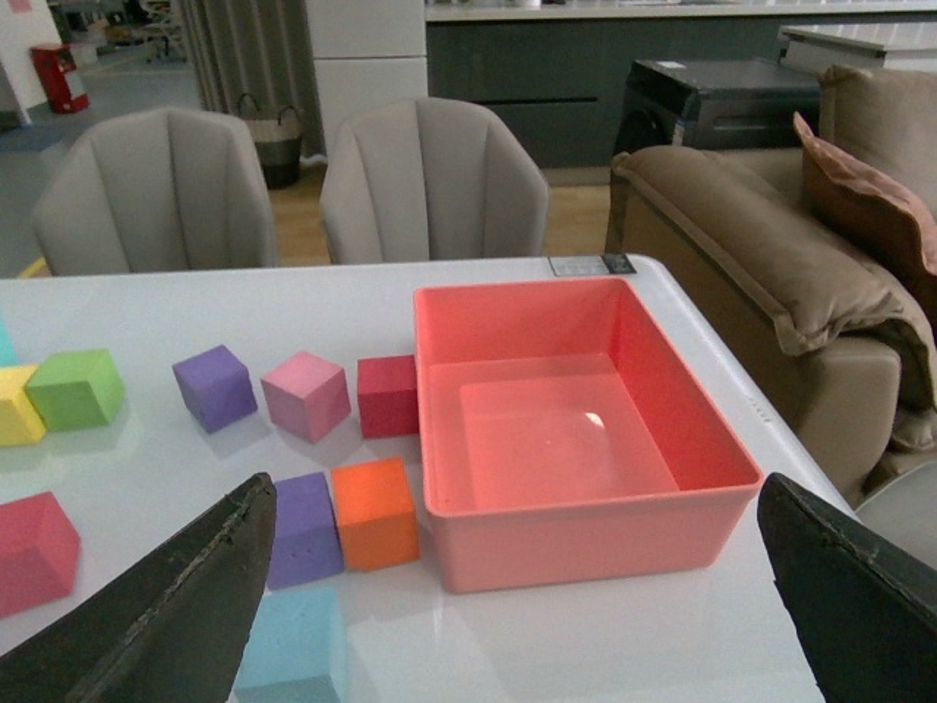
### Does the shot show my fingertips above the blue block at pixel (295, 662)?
yes

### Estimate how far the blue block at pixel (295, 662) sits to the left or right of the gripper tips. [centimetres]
11.3 cm to the left

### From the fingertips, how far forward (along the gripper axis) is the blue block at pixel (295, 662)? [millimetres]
134 mm

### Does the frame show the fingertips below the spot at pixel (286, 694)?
no

